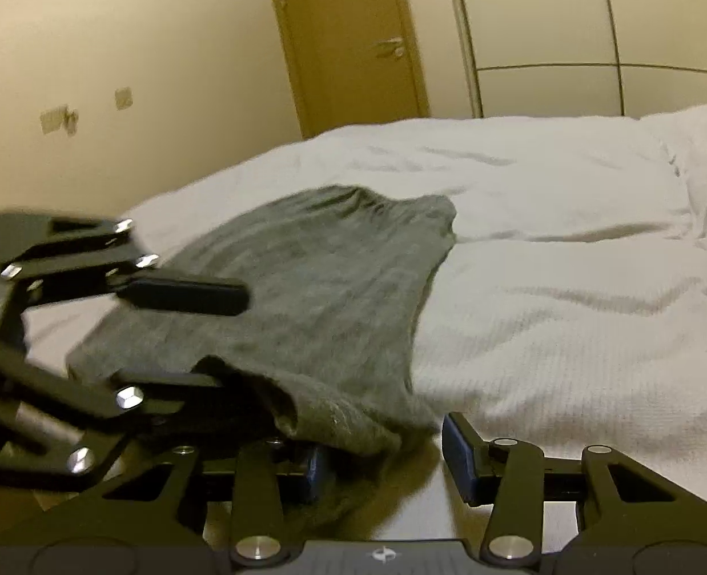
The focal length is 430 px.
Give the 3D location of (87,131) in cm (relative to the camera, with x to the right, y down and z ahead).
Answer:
(-120.4, -72.0, 152.3)

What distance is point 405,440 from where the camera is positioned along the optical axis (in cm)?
16.6

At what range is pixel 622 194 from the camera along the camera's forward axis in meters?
0.439

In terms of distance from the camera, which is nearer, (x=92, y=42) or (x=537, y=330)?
(x=537, y=330)

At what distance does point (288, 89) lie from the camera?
252.8 centimetres

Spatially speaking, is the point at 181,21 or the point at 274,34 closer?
the point at 181,21

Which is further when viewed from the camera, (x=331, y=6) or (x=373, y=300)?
(x=331, y=6)

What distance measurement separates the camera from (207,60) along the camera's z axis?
1.991m

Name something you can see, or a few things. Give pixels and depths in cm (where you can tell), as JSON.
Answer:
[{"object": "white bed cover", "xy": [561, 280], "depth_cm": 26.3}, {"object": "grey garment", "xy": [309, 304]}]

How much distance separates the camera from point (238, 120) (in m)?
2.259

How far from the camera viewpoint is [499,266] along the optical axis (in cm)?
30.1

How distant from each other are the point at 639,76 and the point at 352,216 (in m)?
2.047

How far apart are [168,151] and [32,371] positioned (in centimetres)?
211.0

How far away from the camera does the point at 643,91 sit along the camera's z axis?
1.564 meters

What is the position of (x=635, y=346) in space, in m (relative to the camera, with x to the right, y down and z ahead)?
(0.147, 0.028, 0.183)

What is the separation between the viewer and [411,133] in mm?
1069

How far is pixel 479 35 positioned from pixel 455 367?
7.384 feet

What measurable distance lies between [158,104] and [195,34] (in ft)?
1.559
